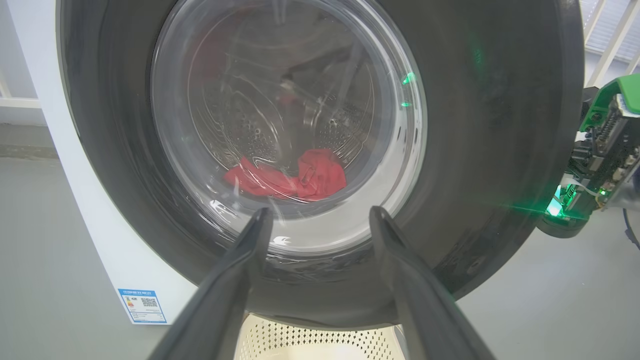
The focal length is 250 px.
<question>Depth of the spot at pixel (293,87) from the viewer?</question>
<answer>~35.2 cm</answer>
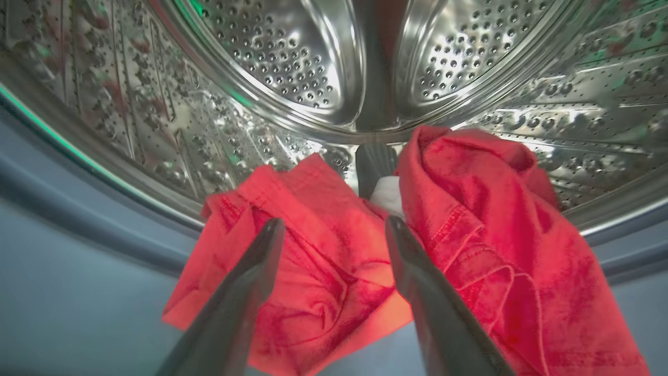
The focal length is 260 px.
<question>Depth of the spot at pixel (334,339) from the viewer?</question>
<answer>~13.0 cm</answer>
